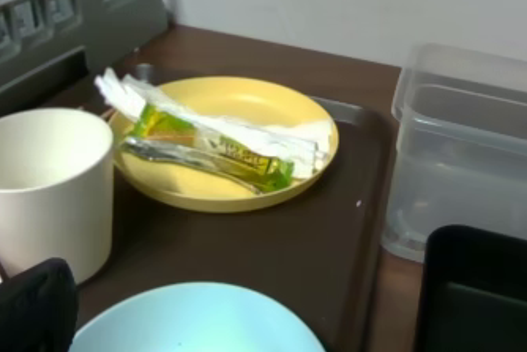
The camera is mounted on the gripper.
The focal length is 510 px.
Prompt: with the blue bowl located at (188, 319) as reference, is the round yellow plate located at (248, 98) up or down in the image
1. up
2. down
Response: 1. up

Prompt: Is the round yellow plate located at (248, 98) positioned nearer to the camera than the blue bowl located at (188, 319), or farther away from it? Choose closer or farther.
1. farther
2. closer
Response: 1. farther

Prompt: As seen in the picture, which way should the gripper move horizontally to make room between itself and the blue bowl located at (188, 319)?
1. left
2. right
Response: 2. right

